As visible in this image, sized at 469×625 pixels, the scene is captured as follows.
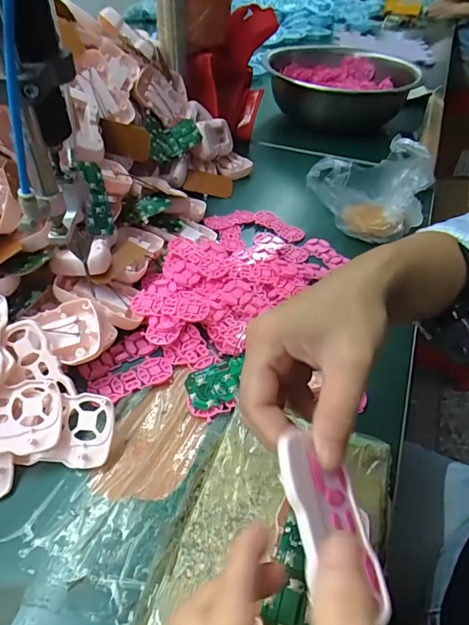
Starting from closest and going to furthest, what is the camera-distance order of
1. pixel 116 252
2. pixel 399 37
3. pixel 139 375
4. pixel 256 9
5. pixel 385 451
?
pixel 385 451 → pixel 139 375 → pixel 116 252 → pixel 256 9 → pixel 399 37

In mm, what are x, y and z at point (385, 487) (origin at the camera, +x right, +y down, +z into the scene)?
(105, 122, 296)

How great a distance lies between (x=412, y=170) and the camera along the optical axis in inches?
21.21

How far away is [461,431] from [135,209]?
1.18 m

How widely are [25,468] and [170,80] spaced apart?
51.7 cm

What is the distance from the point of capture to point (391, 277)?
0.25 metres

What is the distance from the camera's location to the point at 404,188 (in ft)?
1.76

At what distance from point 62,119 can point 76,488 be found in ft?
0.82

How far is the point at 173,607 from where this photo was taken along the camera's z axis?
241mm

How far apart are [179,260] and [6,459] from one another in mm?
251

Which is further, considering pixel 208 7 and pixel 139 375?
pixel 208 7

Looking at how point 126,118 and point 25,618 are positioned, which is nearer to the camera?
point 25,618

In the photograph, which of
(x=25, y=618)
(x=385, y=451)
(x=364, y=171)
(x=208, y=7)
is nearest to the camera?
(x=25, y=618)

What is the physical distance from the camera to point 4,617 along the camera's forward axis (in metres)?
0.25

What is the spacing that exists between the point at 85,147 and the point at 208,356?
25.7 cm

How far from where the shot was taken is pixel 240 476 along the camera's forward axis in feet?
0.97

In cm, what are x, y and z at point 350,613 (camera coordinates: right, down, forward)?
(3.7, 9.6, 13.5)

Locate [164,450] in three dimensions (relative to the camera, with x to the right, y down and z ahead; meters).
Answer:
(-0.056, 0.110, 0.338)

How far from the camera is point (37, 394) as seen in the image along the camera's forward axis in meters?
0.33

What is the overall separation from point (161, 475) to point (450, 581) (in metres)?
0.23

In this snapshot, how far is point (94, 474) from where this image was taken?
32.1 centimetres

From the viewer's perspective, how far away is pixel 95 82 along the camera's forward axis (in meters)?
0.49

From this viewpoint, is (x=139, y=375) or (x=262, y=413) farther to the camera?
(x=139, y=375)
